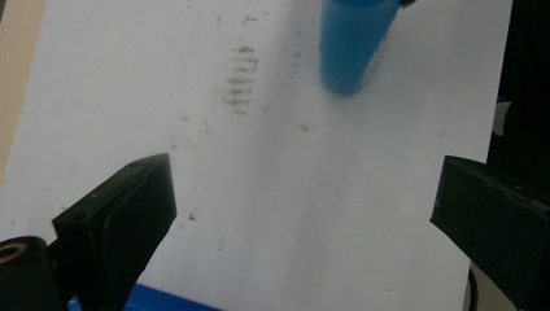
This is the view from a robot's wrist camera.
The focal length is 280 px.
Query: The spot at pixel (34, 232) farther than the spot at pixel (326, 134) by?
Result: 4.7 cm
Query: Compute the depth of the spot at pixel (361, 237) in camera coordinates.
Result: 25.5 cm
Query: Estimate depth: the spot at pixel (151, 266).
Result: 28.7 cm
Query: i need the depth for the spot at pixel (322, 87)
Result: 27.3 cm
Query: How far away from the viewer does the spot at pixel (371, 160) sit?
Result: 26.0 cm
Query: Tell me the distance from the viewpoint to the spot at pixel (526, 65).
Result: 37.4 cm
